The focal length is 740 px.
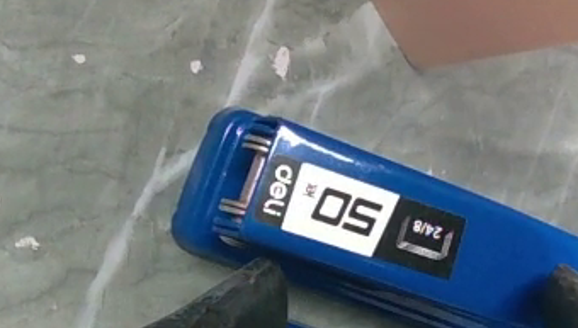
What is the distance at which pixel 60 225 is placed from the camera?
0.156 meters

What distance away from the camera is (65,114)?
15.7 centimetres

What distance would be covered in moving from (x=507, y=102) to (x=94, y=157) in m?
0.109

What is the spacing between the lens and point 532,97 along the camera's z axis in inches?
8.05

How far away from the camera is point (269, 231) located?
0.142 metres

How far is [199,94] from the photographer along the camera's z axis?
0.167 metres

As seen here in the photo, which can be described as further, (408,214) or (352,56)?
(352,56)

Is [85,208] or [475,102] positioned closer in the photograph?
[85,208]

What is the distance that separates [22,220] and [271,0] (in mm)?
70

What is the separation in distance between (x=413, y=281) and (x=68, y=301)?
0.069m

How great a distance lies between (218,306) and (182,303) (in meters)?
0.053

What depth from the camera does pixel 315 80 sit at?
177 mm

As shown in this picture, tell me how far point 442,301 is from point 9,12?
0.328ft

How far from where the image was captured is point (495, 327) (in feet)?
0.482

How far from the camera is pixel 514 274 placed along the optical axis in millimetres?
144

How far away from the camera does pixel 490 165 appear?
0.198m

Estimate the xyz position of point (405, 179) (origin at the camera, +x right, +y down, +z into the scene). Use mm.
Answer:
(23, 3, 144)

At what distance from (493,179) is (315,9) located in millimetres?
68

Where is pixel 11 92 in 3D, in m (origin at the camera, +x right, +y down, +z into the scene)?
(-0.051, -0.013, 0.153)

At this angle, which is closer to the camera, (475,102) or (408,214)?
(408,214)

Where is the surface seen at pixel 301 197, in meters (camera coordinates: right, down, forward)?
(0.003, 0.007, 0.142)
